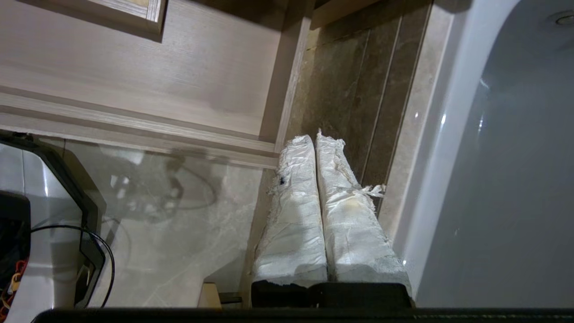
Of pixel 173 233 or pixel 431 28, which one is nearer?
pixel 431 28

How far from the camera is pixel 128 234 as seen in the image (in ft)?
2.899

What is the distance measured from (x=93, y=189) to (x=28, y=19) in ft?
1.526

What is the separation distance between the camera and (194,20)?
1.953 feet

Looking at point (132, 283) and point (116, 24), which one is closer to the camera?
point (116, 24)

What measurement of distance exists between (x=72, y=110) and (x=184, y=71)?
22.1cm

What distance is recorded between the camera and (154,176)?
865mm

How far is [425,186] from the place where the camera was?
441 mm

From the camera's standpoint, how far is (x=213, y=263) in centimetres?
101.3

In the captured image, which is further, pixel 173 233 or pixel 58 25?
pixel 173 233

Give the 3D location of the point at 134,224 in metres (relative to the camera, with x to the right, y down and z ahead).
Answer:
(-0.472, 0.188, 0.882)

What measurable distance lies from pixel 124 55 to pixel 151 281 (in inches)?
28.73

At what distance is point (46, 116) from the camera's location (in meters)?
0.422

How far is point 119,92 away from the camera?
568 mm

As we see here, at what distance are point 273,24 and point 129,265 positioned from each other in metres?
0.834

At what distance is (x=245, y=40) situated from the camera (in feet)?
2.099

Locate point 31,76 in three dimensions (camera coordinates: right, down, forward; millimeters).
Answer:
(-460, -154, 511)
